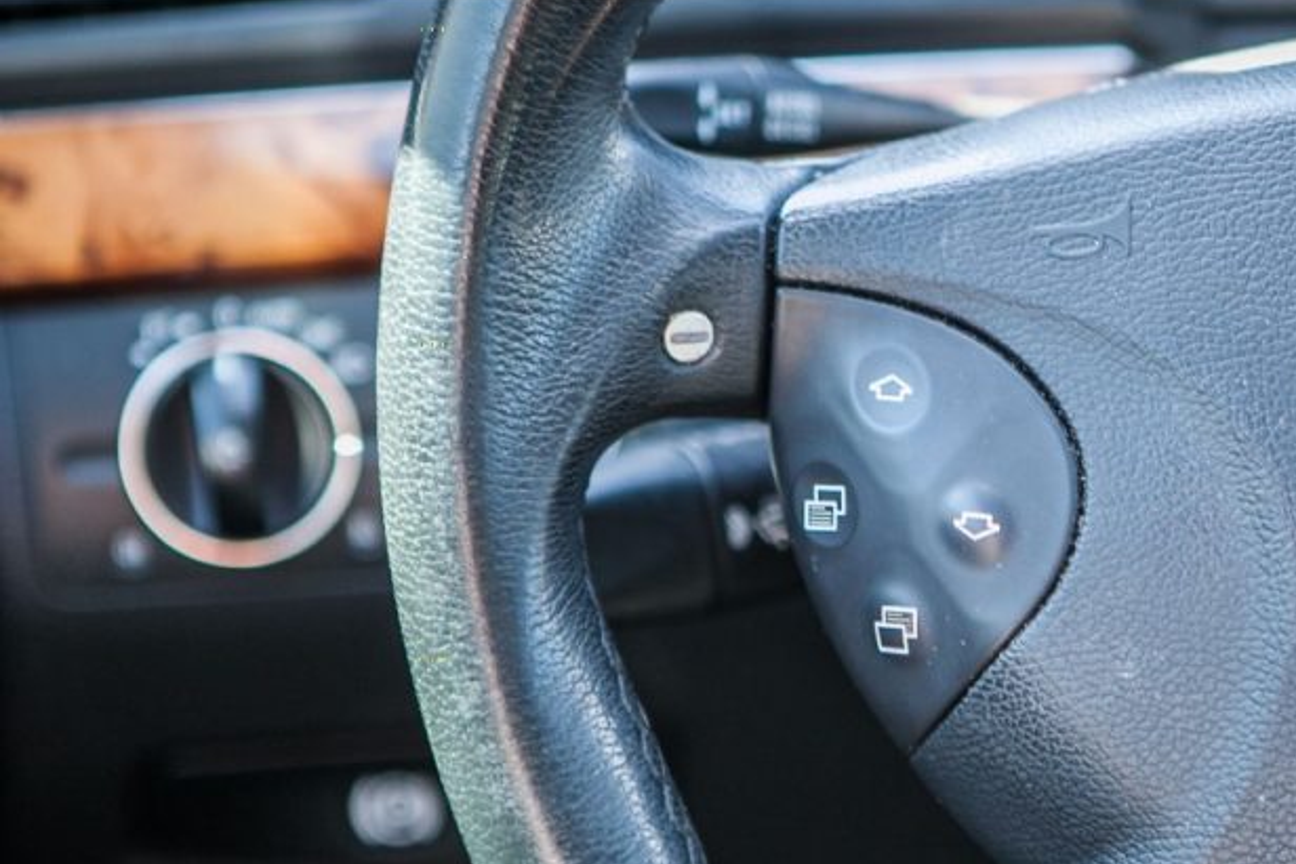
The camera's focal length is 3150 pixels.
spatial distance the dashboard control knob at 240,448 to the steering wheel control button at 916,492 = 7.8 in.
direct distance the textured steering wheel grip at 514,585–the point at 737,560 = 4.7 in.
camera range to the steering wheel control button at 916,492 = 21.4 in.
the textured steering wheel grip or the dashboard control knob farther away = The dashboard control knob.
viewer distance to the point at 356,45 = 27.3 in.
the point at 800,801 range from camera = 28.8 in.
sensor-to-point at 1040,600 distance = 21.3 in.
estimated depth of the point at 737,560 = 25.2 in.
